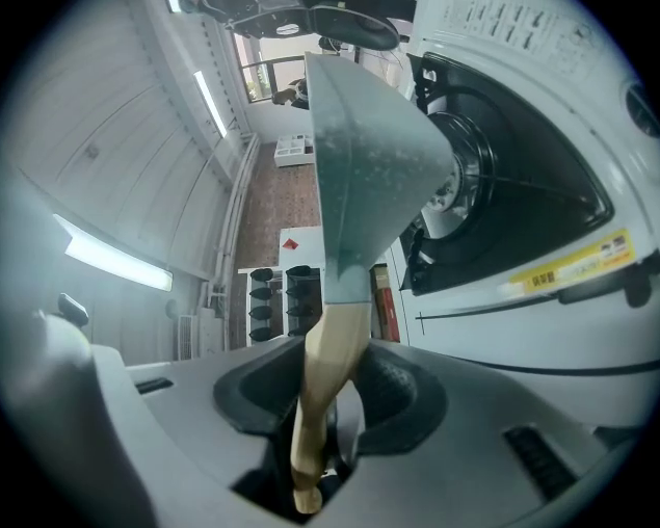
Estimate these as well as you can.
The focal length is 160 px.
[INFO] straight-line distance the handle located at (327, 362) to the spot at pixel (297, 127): 4.57 meters.
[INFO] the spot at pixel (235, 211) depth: 2.45 meters.
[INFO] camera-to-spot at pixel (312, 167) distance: 3.12 meters.
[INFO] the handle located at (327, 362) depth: 0.08 meters.
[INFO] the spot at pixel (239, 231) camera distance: 2.63 meters.
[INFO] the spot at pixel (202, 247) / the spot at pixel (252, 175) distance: 2.03 meters.
